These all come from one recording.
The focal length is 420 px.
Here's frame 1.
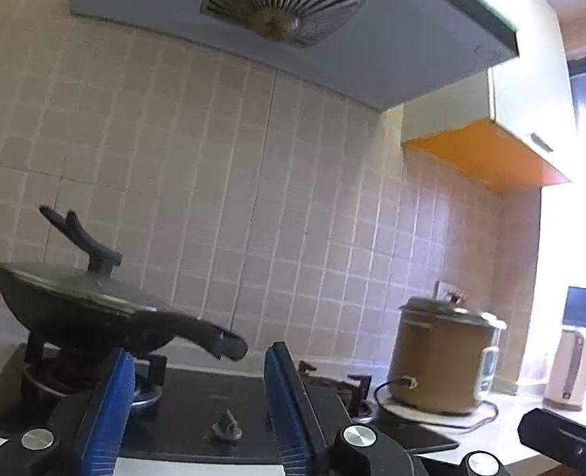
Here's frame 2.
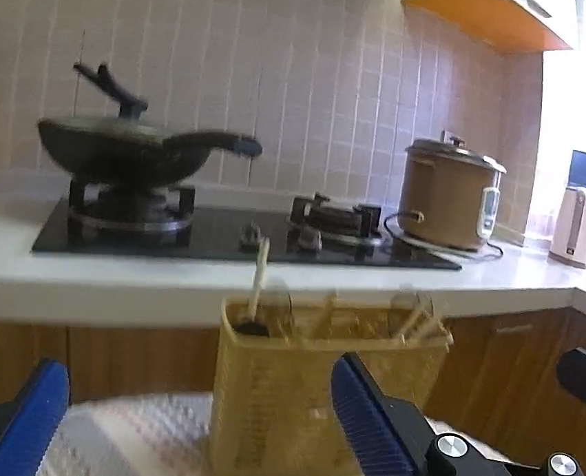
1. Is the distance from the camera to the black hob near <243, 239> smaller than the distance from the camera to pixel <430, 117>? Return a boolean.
True
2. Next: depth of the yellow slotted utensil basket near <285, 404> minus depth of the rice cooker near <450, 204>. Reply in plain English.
That's about -677 mm.
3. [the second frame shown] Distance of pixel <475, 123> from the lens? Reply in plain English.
1395 mm, roughly.
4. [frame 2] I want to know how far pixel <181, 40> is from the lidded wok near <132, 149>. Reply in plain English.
About 501 mm.
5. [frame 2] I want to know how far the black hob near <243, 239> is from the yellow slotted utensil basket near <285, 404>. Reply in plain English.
They're about 364 mm apart.
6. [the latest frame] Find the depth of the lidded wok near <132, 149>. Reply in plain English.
The depth is 566 mm.
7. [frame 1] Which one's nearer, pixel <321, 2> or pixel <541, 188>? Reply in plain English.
I'd say pixel <321, 2>.
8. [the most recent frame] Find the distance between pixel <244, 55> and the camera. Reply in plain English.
That's 998 mm.
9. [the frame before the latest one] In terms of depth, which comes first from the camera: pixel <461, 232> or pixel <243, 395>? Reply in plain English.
pixel <243, 395>
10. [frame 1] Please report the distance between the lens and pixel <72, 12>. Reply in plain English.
807 mm or so.
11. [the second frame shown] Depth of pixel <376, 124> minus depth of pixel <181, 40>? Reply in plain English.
Around 291 mm deeper.
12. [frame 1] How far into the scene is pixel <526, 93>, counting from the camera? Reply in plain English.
Roughly 1031 mm from the viewpoint.
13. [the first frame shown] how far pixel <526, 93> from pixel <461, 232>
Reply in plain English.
Around 515 mm.
